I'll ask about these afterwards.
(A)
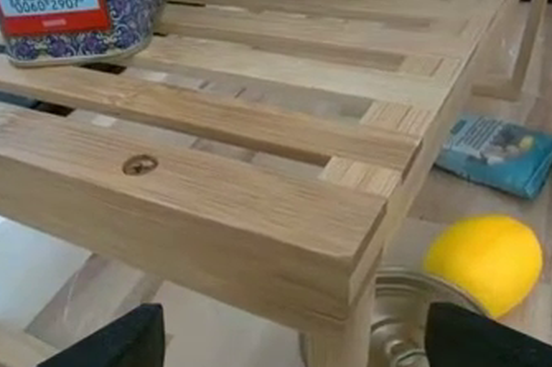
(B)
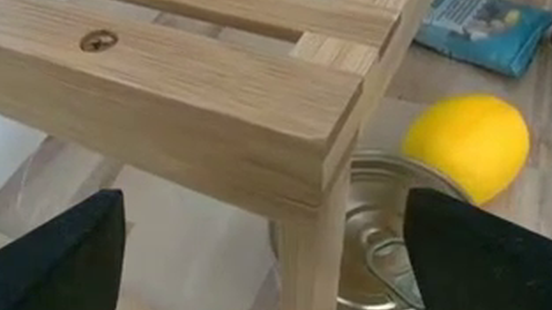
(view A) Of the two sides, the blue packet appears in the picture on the right.
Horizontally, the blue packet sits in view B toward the right.
